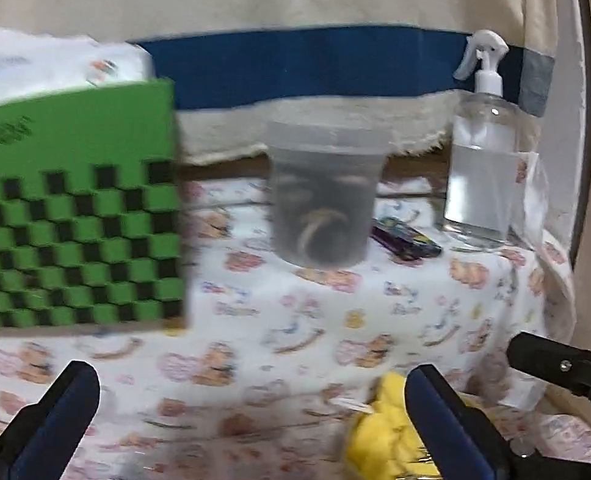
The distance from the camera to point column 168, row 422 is 25.8 centimeters.
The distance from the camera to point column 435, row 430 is 8.9 centimeters.
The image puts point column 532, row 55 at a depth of 26.8 centimeters.
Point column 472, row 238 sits 35.0 centimeters from the camera.
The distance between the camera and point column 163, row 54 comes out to 25.4 centimeters.
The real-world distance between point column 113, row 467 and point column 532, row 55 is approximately 50.9 centimeters.
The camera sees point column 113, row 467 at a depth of 23.1 centimeters.
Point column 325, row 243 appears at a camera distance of 27.2 centimeters.
